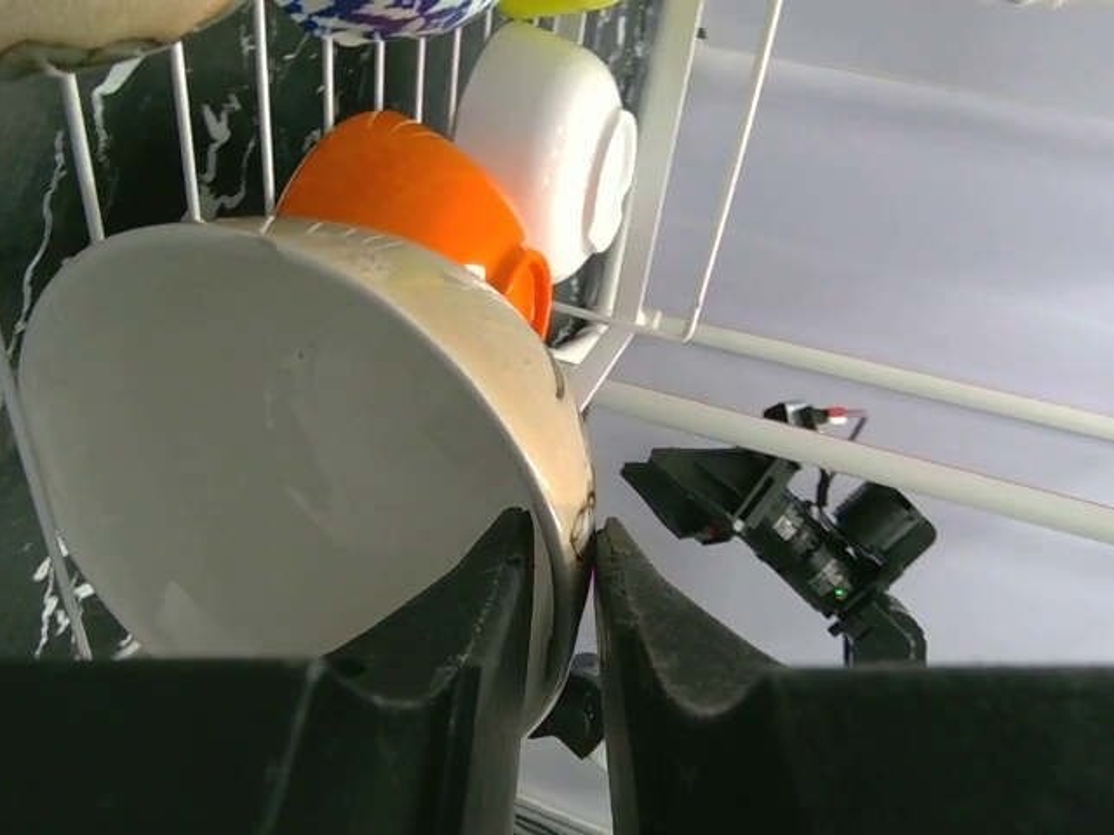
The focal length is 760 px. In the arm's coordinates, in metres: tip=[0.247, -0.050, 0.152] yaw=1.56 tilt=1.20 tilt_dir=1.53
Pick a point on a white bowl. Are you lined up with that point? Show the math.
White bowl: at (543, 122)
Spot straight below the gripper: (412, 465)
Gap right in the picture ≈ 0.166 m
Gap up in the picture ≈ -0.020 m (measured in the arm's xy plane; from this camera angle, the point appears above the landing spot)
Picture right, in the arm's axes = (cos(yaw), sin(yaw)) = (cos(1.56), sin(1.56)) = (0.011, 1.000)
Picture up, in the arm's axes = (-sin(yaw), cos(yaw)) = (-1.000, 0.011)
Move = gap right × picture right + gap up × picture up = 0.166 × (0.011, 1.000) + (-0.020) × (-1.000, 0.011) = (0.022, 0.166) m
Target = tip + move = (0.247, -0.050) + (0.022, 0.166) = (0.269, 0.116) m
Length of the move = √(0.022² + 0.166²) = 0.167 m
Lined up (within 0.02 m)? 0.167 ≥ 0.02, so no
